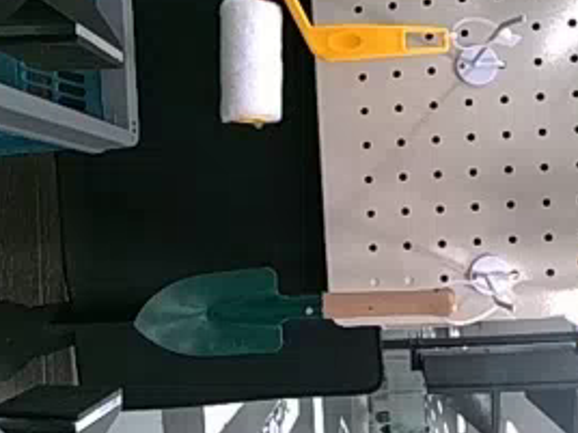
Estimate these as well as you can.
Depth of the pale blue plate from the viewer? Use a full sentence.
I can't find the pale blue plate in this picture.
dist the trowel @ (231, 313) to the surface at (147, 134)? Tell me briefly.
About 21.3 cm, straight-line.
